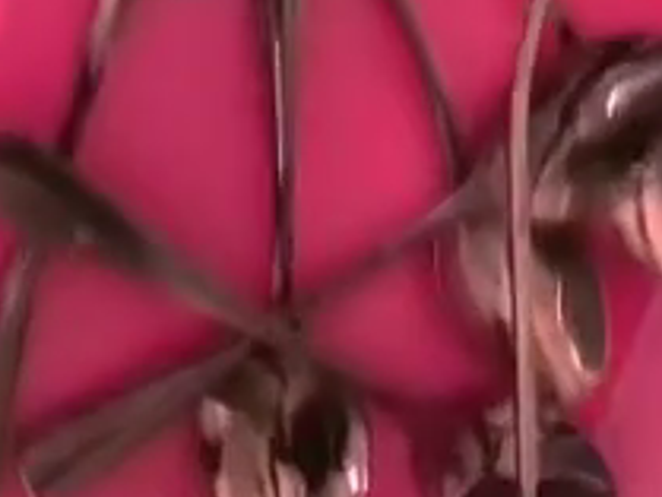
distance camera pixel (476, 438)
Answer in metres. Just the number.

0.249

distance from camera to pixel (39, 11)? Answer in metres. Just the number.

0.206

Please report the distance between the lens and pixel (571, 71). Answer in metres. Just the number.

0.230

i need the depth for pixel (635, 125)
Answer in metres. Just the number.

0.223

Estimate how far pixel (571, 71) lies from pixel (635, 125) in the physical scene. Answer in metres. Just the number.

0.019

How far is pixel (375, 80) from where the picture was taken? Answer in metres. Just the number.

0.230

distance from camera to pixel (273, 485)? Answer in metres. Just the number.

0.224

